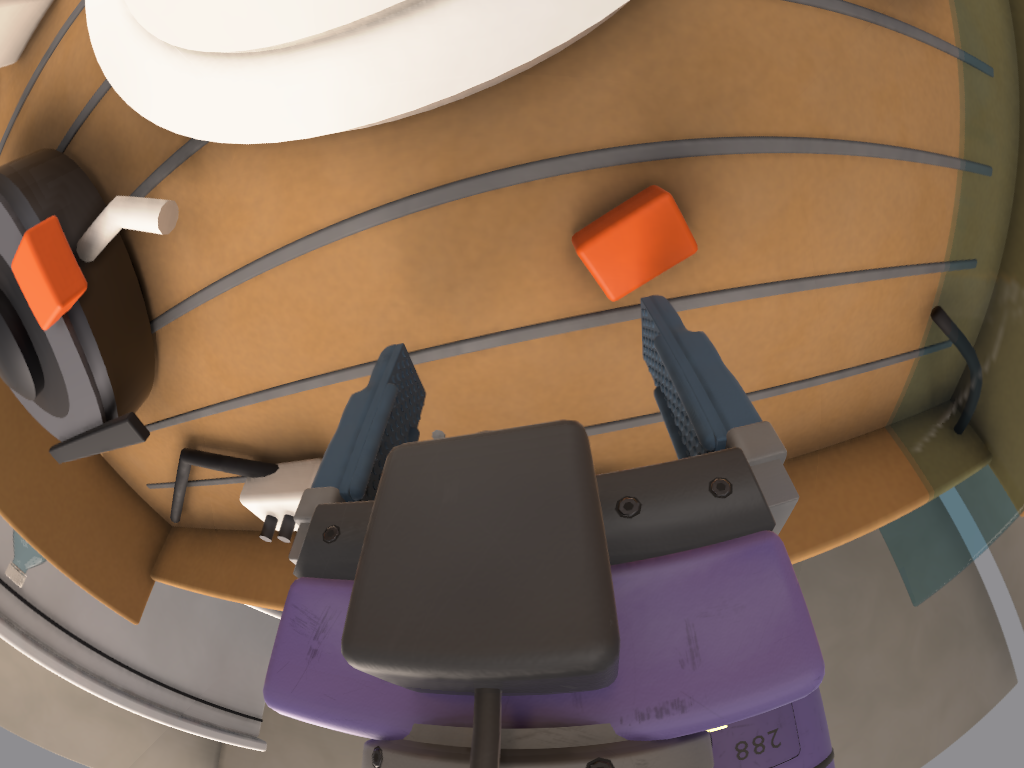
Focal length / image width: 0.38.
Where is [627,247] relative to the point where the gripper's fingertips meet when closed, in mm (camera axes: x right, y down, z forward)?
(40, -39, -15)

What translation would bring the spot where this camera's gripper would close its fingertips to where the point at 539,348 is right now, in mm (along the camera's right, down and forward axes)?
(8, -3, 39)

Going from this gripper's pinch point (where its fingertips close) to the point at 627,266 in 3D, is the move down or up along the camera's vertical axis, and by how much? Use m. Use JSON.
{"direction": "up", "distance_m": 0.032}

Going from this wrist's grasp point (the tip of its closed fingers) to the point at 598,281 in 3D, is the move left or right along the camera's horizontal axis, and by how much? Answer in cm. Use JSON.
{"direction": "right", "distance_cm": 3.0}

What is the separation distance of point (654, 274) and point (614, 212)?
0.030 m

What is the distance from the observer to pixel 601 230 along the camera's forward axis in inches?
5.57

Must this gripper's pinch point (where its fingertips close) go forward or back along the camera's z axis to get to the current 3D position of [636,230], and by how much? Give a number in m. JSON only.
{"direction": "back", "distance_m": 0.019}

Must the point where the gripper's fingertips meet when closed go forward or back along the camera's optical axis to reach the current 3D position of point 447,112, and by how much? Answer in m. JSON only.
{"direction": "back", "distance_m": 0.031}

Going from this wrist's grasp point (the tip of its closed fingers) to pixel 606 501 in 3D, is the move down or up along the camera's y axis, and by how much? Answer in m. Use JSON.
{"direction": "down", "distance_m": 0.036}

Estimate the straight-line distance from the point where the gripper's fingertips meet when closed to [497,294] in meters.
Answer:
0.036

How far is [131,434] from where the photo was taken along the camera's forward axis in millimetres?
145

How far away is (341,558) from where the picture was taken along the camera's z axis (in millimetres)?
69

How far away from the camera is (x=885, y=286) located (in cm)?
16.1

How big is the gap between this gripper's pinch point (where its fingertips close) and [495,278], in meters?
0.039

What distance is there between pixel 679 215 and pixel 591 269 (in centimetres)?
4.2

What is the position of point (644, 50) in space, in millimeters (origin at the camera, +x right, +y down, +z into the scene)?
(51, -129, 108)

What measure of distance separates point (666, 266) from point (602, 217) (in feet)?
0.109

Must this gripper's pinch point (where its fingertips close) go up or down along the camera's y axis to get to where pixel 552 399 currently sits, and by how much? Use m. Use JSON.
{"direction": "down", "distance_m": 0.023}

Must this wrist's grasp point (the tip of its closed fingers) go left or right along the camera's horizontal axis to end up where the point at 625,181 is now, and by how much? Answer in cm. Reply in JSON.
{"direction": "right", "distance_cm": 4.2}

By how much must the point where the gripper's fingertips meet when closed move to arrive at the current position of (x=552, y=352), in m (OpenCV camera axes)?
(0.015, -0.001, 0.041)
